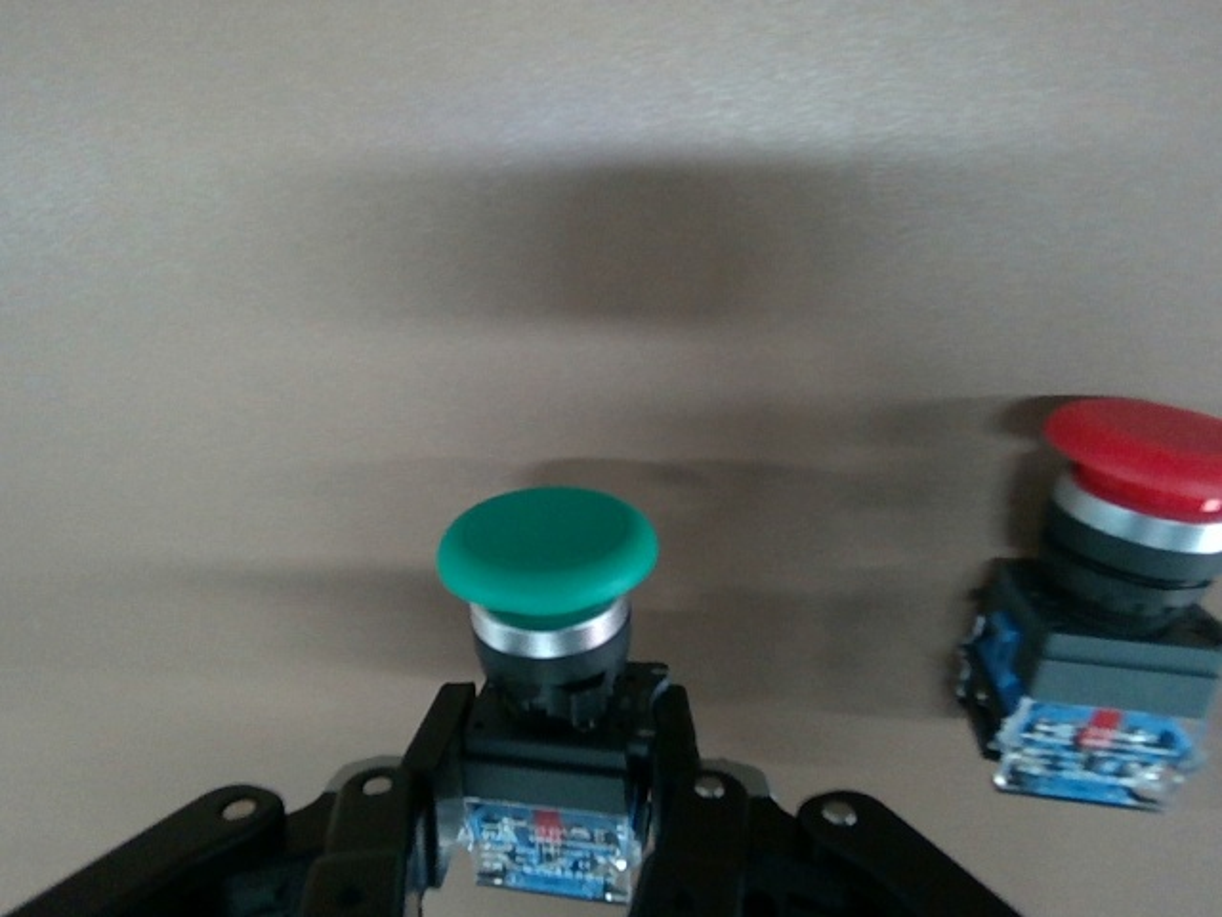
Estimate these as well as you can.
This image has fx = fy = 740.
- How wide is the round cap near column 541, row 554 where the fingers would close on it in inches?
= 1.5
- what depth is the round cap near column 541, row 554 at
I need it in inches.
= 5.0
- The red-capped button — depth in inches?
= 4.9
